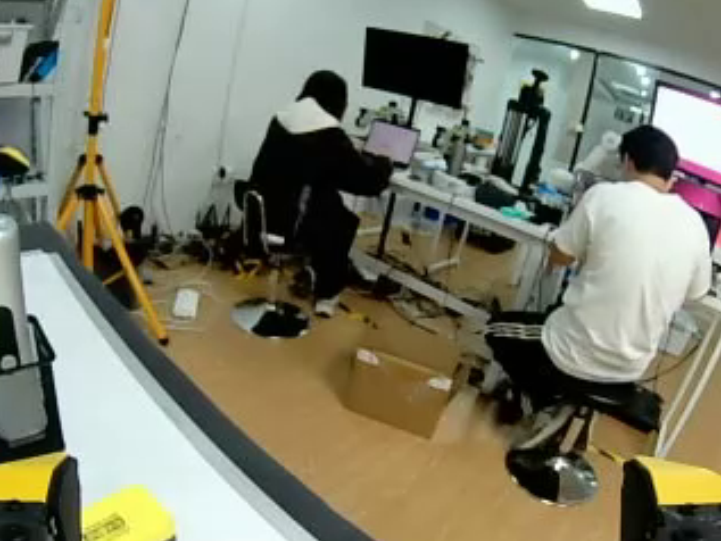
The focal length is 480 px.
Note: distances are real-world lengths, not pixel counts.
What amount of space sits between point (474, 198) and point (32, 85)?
6.061 ft

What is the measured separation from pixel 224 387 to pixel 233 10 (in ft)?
7.237

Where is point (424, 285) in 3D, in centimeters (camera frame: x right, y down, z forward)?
(32.9, 7.7, 246.6)

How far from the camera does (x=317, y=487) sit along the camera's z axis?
1333mm

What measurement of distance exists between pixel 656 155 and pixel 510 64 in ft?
16.192

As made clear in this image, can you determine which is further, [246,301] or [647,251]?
[246,301]

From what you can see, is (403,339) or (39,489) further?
(403,339)

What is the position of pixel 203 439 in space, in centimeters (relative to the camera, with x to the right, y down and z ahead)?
(-13.9, 15.2, 39.4)

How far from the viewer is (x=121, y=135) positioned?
2.333 meters

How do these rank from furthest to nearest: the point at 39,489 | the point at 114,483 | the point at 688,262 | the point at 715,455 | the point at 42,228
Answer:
the point at 715,455, the point at 688,262, the point at 42,228, the point at 114,483, the point at 39,489

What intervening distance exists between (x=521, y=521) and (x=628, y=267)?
843 millimetres

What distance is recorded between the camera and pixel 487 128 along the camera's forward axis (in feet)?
18.465

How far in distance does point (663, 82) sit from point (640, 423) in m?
1.532

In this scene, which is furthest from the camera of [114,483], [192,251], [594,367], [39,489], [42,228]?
[192,251]

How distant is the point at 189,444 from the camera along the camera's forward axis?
384 mm

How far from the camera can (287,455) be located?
1.435 metres

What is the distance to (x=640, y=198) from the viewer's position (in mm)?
1165

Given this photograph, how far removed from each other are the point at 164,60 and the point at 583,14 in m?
4.462

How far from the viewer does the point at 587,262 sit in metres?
1.263

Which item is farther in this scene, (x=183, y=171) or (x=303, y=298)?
(x=183, y=171)

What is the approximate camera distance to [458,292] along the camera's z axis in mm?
3113

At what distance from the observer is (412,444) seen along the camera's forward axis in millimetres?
1602

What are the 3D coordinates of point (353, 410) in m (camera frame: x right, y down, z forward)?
(-0.024, 0.511, 1.704)
